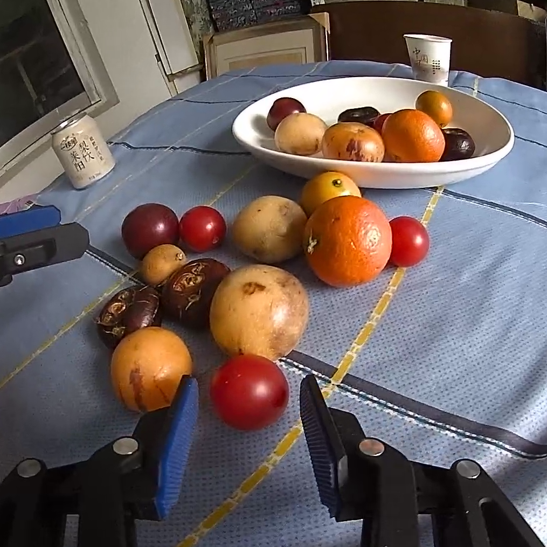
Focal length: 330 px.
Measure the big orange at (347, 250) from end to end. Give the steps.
Real size ≈ 4.4 cm
Endpoints: (347, 195), (347, 286)
Size in the image = 286 - 195 = 91 px
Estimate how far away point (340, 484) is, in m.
0.069
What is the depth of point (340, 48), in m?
1.017
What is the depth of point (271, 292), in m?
0.136
